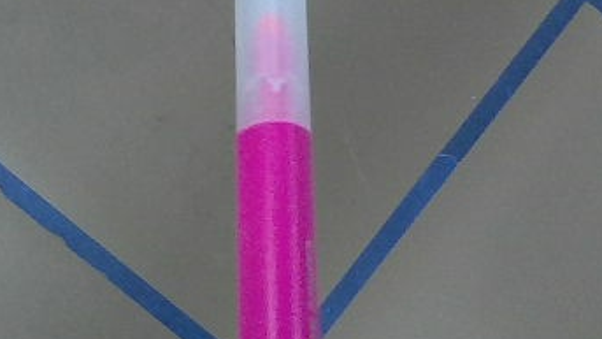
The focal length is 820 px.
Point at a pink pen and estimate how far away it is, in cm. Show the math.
Position in the image: (274, 97)
Edge pixels: (239, 283), (314, 280)
Apparent size = √((314 − 239)² + (283 − 280)²) = 75 px
Real size ≈ 1.4 cm
Depth = focal length × real size ÷ apparent size = 820 × 1.4 ÷ 75 = 15.3 cm
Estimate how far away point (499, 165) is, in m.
0.390
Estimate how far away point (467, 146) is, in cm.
38.9
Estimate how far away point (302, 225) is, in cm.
15.7
